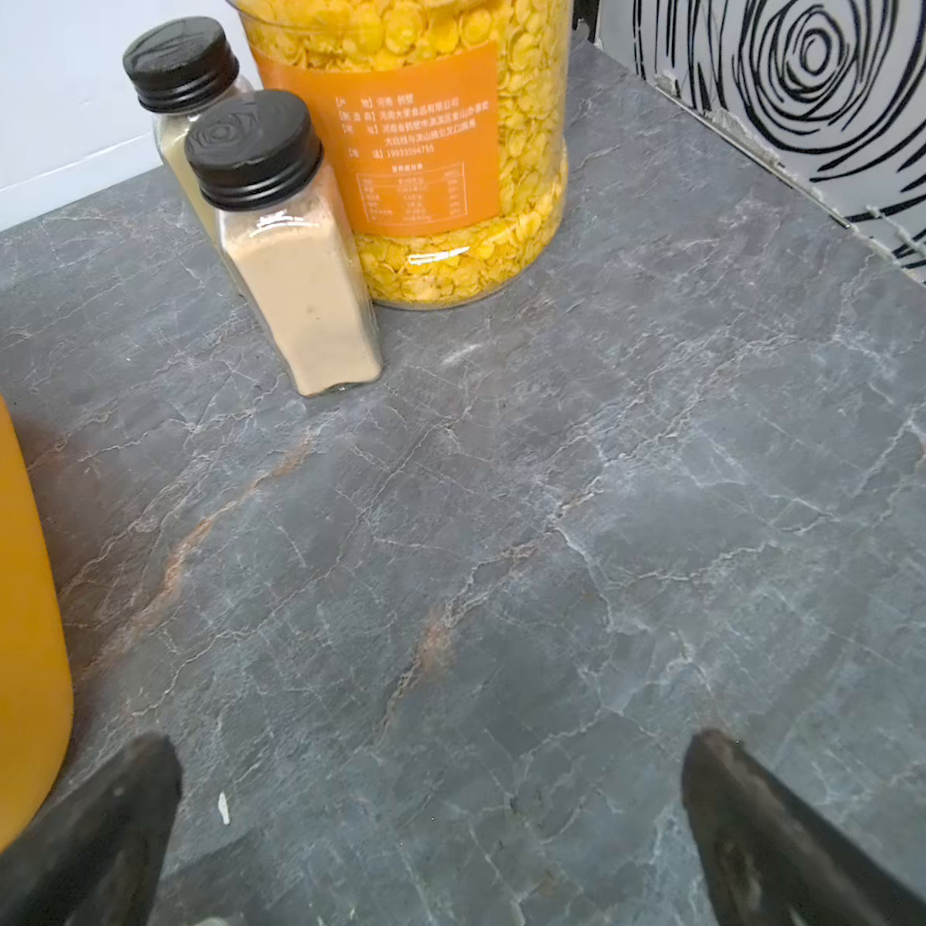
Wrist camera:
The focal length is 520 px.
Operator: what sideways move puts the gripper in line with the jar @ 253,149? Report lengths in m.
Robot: 0.056 left
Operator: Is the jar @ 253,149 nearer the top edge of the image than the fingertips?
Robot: yes
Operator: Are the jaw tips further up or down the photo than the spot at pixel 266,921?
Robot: up
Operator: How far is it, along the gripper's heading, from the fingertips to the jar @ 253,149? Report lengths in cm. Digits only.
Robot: 12.0
